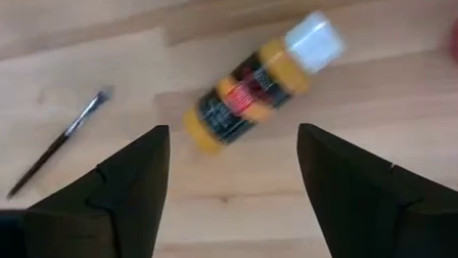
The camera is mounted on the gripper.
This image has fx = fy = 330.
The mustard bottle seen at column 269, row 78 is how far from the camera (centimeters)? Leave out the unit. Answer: 17.5
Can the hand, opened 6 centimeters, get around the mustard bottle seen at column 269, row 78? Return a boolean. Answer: True
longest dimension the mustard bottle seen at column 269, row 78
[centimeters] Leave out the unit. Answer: 9.7
